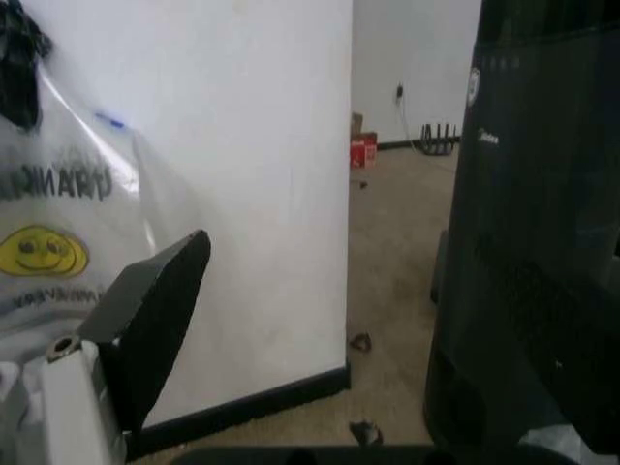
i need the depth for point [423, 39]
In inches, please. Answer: Around 111.4 inches.
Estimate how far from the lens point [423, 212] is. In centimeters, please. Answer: Around 177.8 centimeters.
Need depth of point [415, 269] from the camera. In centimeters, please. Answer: Around 126.2 centimeters.
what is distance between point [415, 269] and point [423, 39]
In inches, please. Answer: Around 87.3 inches.
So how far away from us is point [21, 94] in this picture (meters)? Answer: Around 0.417 meters.
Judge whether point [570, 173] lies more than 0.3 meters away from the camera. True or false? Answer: True.
